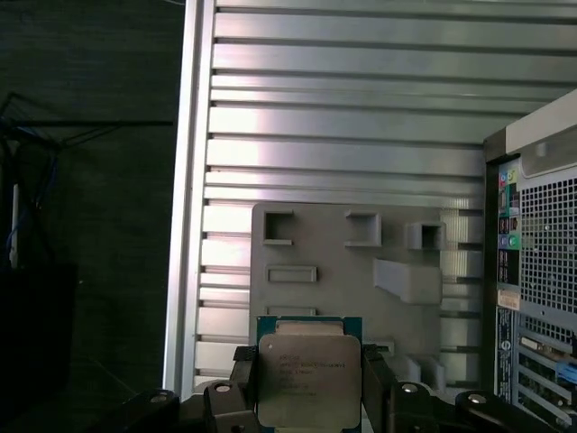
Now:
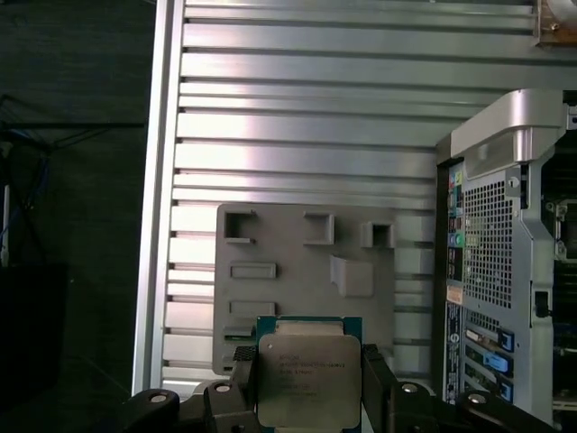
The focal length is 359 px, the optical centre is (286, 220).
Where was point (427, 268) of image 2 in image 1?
[475, 271]
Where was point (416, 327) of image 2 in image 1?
[462, 333]
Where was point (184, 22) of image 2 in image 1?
[215, 11]
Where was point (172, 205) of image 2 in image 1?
[204, 204]
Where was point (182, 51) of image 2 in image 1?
[213, 42]
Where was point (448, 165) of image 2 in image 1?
[498, 162]
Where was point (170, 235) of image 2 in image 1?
[202, 237]
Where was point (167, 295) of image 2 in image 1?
[198, 300]
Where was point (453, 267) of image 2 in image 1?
[505, 270]
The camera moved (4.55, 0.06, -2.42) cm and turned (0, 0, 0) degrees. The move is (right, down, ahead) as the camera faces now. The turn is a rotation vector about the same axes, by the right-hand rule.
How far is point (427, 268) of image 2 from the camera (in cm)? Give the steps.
Same point in image 1: (475, 271)
Lens distortion: small
Corrected for the turn = (475, 271) rotated by (0, 0, 0) degrees = (475, 271)
Shift in x = 475 - 427 = 48 px
Pixels from centre = 475 - 286 = 189 px
Depth = (focal length * move right - pixels from centre * move ahead) / shift = (359 * 4.55 - 189 * (-2.42)) / 48 = (1633.45 - (-457.38)) / 48 = 2090.83 / 48 = 43.6 cm
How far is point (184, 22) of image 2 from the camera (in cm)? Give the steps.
Same point in image 1: (215, 11)
Lens distortion: small
Corrected for the turn = (215, 11) rotated by (0, 0, 0) degrees = (215, 11)
Shift in x = 215 - 184 = 31 px
Pixels from centre = 215 - 286 = -71 px
Depth = (focal length * move right - pixels from centre * move ahead) / shift = (359 * 4.55 - (-71) * (-2.42)) / 31 = (1633.45 - 171.82) / 31 = 1461.63 / 31 = 47.1 cm
